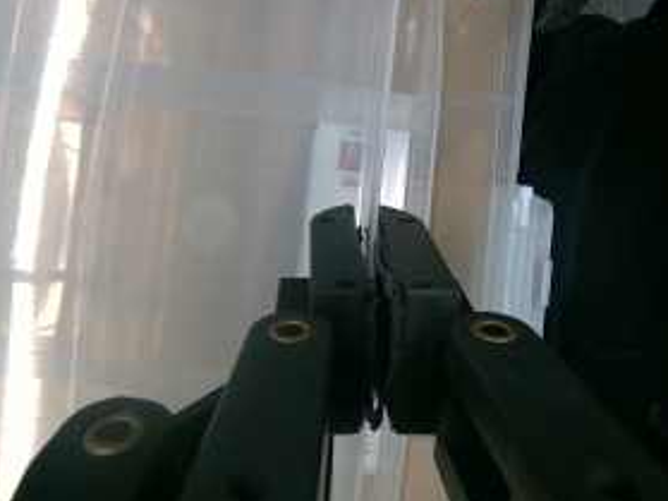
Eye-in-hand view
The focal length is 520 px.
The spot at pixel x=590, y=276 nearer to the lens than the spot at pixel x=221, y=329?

no

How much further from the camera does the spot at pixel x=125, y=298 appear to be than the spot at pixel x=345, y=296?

roughly 11.9 cm

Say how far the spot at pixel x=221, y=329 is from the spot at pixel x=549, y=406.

roughly 16.2 cm

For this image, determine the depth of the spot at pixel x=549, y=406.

roughly 6.2 cm

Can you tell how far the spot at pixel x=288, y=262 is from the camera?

roughly 20.0 cm

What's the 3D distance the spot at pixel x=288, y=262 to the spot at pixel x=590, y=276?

roughly 17.0 cm

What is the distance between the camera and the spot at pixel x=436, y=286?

roughly 8.5 cm

